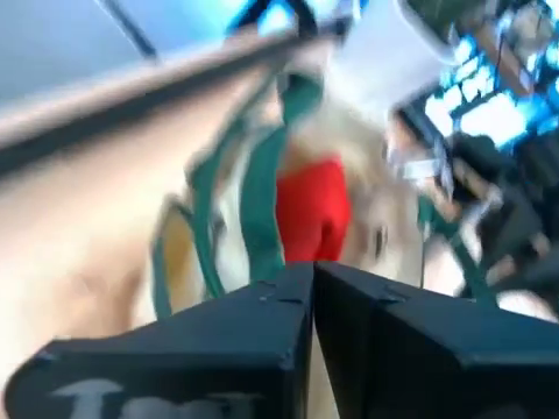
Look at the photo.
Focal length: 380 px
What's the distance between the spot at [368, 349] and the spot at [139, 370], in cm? 4.4 centimetres
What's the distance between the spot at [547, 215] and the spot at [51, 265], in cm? 31.8 centimetres
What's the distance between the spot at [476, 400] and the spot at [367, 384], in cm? 3.0 centimetres
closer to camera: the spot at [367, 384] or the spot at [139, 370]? the spot at [139, 370]
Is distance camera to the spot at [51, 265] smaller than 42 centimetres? yep
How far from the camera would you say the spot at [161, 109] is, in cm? 33.1 centimetres
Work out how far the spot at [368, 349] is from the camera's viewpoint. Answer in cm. 6.8 centimetres
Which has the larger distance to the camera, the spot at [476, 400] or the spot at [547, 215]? the spot at [547, 215]
